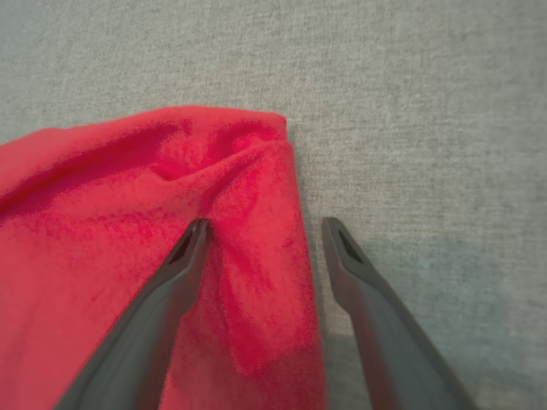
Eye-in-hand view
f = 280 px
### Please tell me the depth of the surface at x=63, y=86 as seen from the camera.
15.3 centimeters.

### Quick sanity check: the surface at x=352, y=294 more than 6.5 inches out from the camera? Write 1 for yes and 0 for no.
0

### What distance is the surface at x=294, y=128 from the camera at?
10.8 centimeters.

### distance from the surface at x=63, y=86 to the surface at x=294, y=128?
14.3 centimeters.

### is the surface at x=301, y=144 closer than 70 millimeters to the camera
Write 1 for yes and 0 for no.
0

